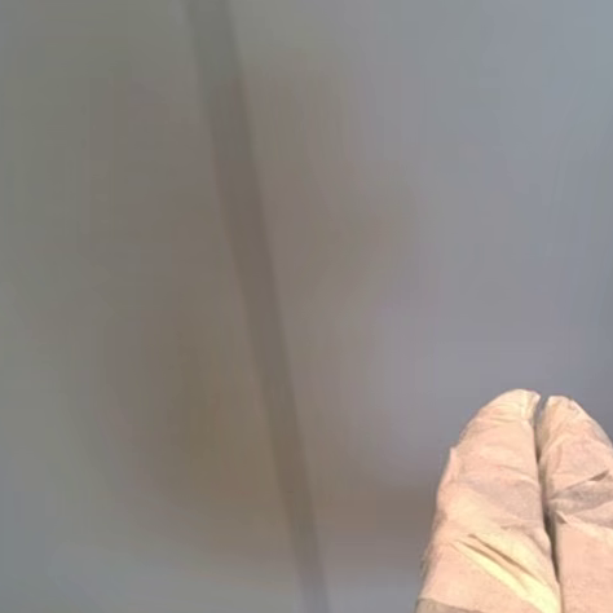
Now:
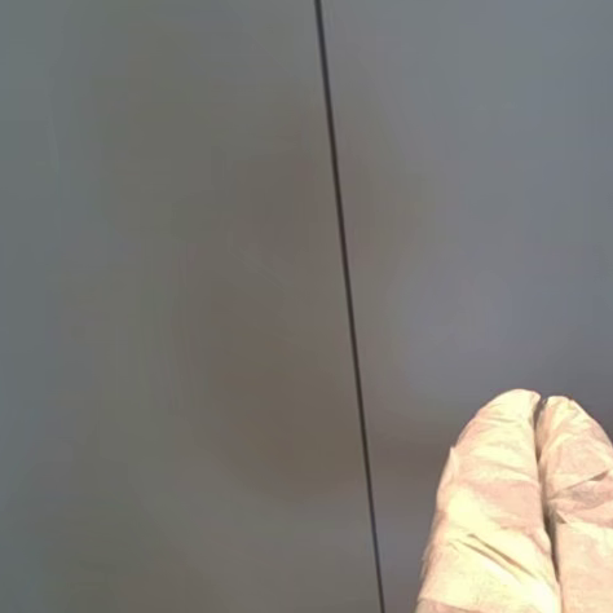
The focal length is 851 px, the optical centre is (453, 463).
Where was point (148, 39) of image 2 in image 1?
[46, 233]
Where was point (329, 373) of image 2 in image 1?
[276, 547]
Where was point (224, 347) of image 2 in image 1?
[158, 526]
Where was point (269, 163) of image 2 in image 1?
[195, 352]
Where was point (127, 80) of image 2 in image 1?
[25, 274]
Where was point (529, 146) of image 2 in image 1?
[488, 331]
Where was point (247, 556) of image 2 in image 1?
out of view
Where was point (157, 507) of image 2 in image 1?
out of view
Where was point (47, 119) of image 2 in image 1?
out of view
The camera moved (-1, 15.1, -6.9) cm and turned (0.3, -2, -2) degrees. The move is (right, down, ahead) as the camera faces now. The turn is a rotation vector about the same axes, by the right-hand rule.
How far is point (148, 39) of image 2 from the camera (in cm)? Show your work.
In image 1: (46, 233)
Lens distortion: small
With the camera's turn undone = (46, 233) rotated by (-0.3, 2, 2) degrees = (90, 228)
Disparity in y = 228 − 39 = 189 px
Pixels from centre = 228 − 463 = -235 px
Depth = (focal length × move down − pixels from centre × move ahead) / disparity = (851 × 15.1 − (-235) × (-6.9)) / 189 = (12850.1 − 1621.5) / 189 = 11228.6 / 189 = 59.4 cm
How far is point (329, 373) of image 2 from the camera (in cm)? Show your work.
In image 1: (276, 547)
Lens distortion: small
With the camera's turn undone = (276, 547) rotated by (-0.3, 2, 2) degrees = (304, 545)
Disparity in y = 545 − 373 = 172 px
Pixels from centre = 545 − 463 = 82 px
Depth = (focal length × move down − pixels from centre × move ahead) / disparity = (851 × 15.1 − 82 × (-6.9)) / 172 = (12850.1 − (-565.8)) / 172 = 13415.9 / 172 = 78.0 cm
